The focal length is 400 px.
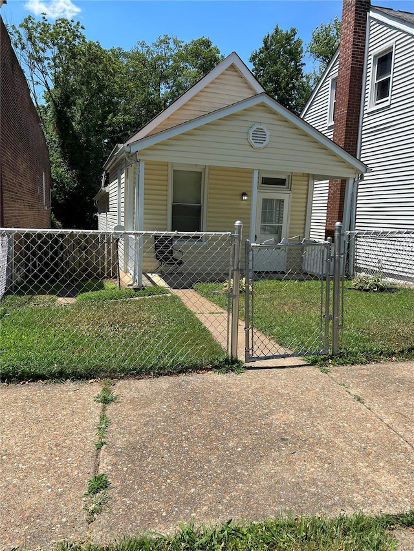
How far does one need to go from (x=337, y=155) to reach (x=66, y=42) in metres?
26.8

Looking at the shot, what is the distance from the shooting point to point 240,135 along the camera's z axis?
9289mm

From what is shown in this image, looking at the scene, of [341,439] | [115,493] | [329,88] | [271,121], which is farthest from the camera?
[329,88]

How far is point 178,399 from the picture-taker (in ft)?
11.7

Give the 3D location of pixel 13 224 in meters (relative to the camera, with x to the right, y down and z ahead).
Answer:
(-5.15, -1.36, 10.67)

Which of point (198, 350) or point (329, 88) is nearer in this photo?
point (198, 350)

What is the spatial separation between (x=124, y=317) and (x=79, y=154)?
23.4 m

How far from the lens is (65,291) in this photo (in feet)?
27.9

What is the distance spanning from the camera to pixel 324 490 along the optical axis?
2.46 metres

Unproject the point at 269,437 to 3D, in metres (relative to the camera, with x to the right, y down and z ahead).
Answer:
(0.47, 1.22, 3.01)

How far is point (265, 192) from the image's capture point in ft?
37.9

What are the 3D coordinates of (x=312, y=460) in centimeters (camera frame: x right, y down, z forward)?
(72, 127, 275)

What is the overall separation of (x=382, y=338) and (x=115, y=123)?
2680cm

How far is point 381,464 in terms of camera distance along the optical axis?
108 inches

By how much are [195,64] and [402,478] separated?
38.9 meters

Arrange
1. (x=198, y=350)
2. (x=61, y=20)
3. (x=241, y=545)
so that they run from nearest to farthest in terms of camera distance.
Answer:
(x=241, y=545) → (x=198, y=350) → (x=61, y=20)

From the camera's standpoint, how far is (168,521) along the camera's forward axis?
2.18m

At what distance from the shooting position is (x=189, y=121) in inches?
342

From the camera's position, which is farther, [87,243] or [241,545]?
[87,243]

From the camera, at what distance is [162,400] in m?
3.54

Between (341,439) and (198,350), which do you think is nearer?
(341,439)

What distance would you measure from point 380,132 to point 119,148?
7652 millimetres

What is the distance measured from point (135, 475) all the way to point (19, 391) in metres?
1.68
